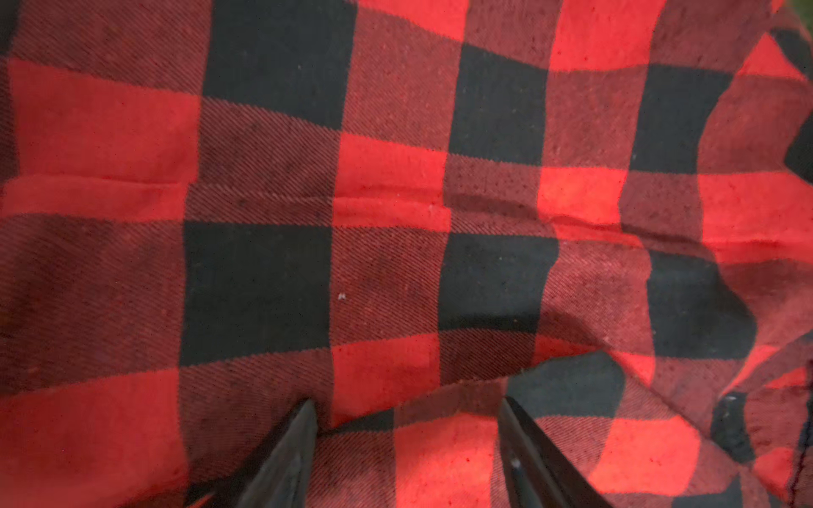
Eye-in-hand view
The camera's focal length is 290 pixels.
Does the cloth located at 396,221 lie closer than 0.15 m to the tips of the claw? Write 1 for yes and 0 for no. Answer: 1
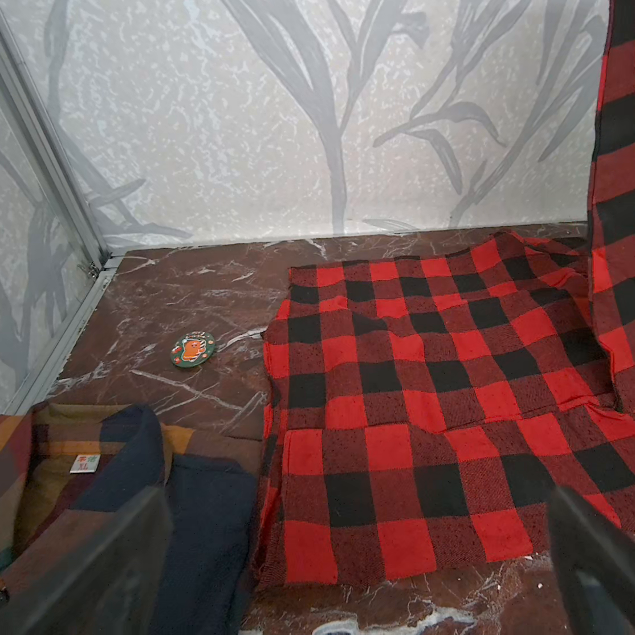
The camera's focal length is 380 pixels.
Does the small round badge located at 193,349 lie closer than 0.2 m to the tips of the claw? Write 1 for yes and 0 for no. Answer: 0
